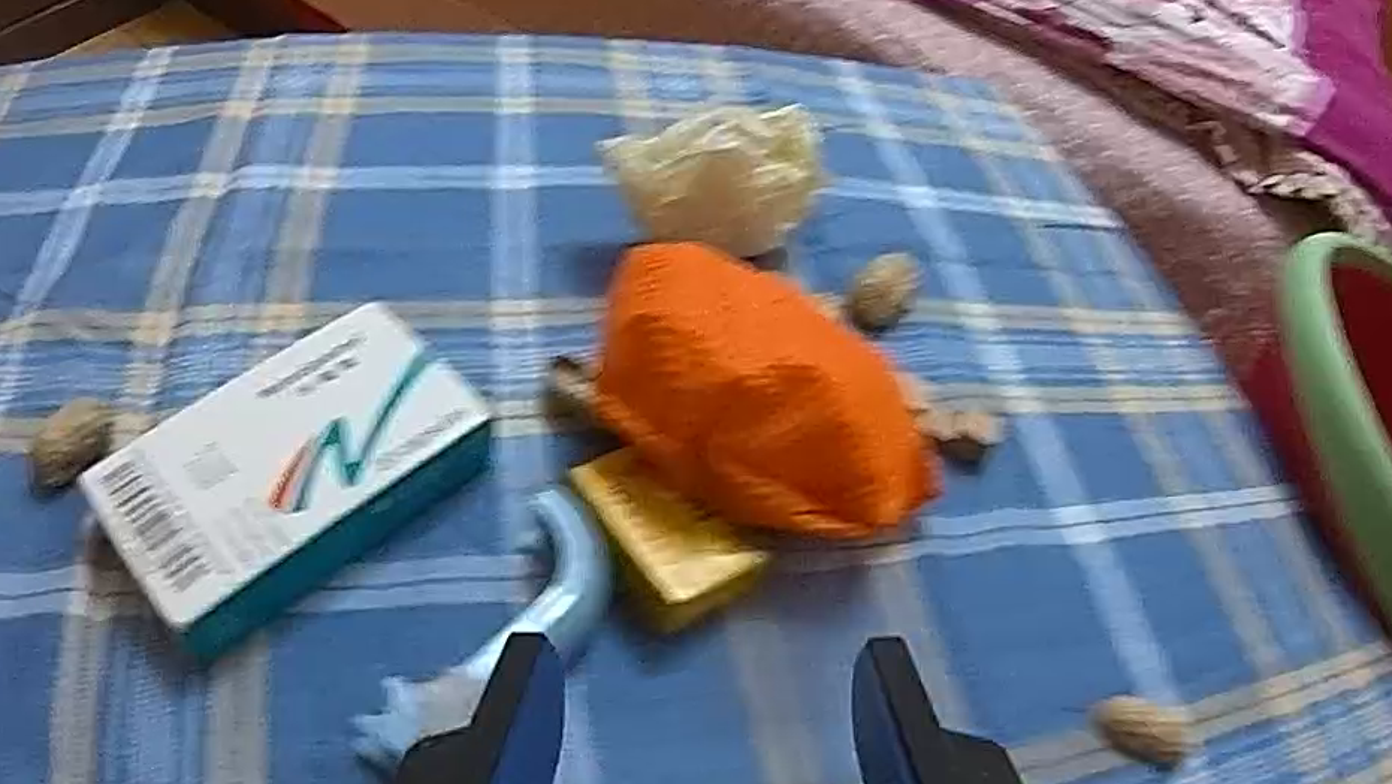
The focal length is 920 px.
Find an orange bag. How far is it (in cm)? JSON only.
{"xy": [761, 394], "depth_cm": 19.5}
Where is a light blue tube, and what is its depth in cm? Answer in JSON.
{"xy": [579, 585], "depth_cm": 19.1}
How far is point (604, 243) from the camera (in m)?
0.289
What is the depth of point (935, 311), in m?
0.303
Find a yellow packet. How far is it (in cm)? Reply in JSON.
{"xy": [667, 551], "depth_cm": 19.9}
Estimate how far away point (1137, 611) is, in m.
0.237
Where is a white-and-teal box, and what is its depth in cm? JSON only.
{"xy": [290, 476], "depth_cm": 18.6}
